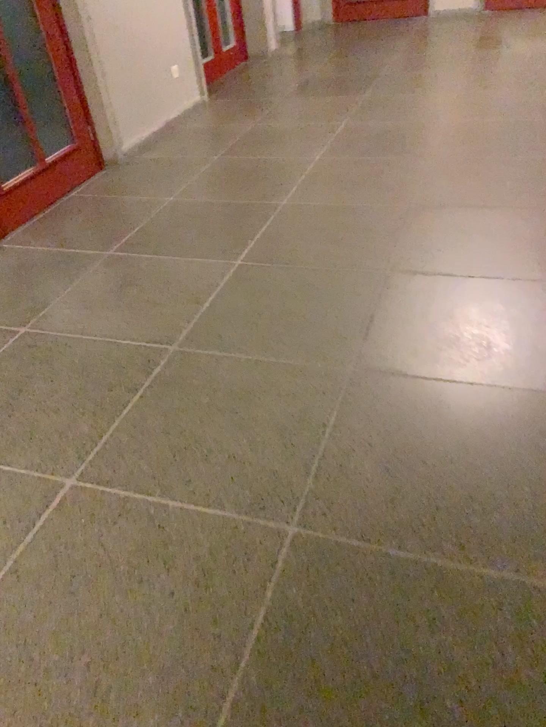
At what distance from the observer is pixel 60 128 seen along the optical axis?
3656 millimetres

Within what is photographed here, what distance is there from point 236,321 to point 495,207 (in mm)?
1486

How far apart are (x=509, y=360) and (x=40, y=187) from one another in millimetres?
2763

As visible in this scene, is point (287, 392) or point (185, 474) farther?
point (287, 392)

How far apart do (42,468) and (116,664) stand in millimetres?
714

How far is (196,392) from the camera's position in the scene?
206cm

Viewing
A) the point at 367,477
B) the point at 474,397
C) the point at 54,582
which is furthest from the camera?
the point at 474,397

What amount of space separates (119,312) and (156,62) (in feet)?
9.27

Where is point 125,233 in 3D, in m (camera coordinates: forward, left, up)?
(3.19, 0.78, 0.65)

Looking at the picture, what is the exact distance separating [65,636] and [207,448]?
2.10 ft

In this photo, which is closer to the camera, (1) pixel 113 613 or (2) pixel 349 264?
(1) pixel 113 613

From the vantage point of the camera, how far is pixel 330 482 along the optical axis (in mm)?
1675

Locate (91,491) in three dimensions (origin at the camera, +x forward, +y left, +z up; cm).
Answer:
(175, 53, -40)

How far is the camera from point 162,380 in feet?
6.98

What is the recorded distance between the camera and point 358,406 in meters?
1.91

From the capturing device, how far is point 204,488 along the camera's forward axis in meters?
1.71

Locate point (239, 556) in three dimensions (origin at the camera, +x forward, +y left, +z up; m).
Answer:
(1.52, 0.08, -0.51)

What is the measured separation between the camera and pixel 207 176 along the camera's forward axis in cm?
376

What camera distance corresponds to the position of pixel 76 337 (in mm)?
2418

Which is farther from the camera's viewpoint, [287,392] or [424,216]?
[424,216]

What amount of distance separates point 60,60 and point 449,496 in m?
3.35

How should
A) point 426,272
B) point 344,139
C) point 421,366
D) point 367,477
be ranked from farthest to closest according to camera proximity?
point 344,139 > point 426,272 > point 421,366 > point 367,477

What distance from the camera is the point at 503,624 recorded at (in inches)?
51.2
